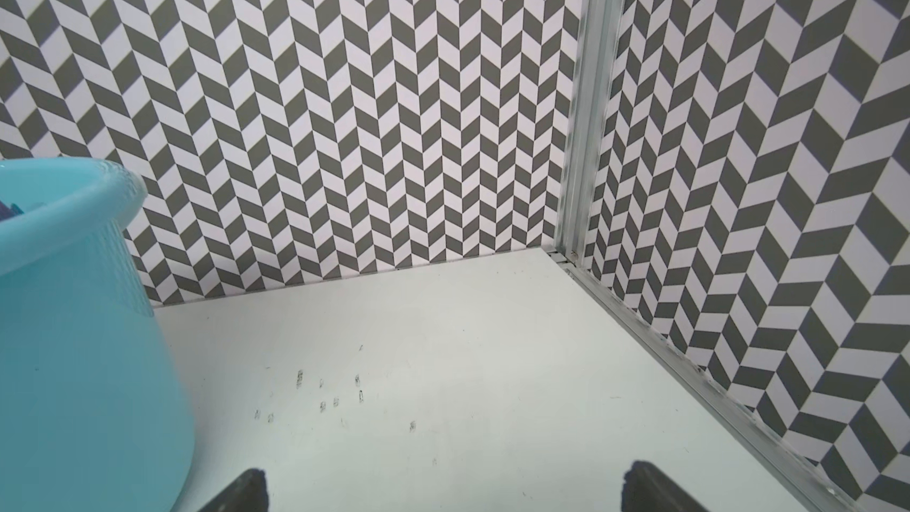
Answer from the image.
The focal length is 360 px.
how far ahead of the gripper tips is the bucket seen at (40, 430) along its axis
3.6 cm
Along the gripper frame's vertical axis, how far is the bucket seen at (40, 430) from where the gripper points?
2.6 cm down
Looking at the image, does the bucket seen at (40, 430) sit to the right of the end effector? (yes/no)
no
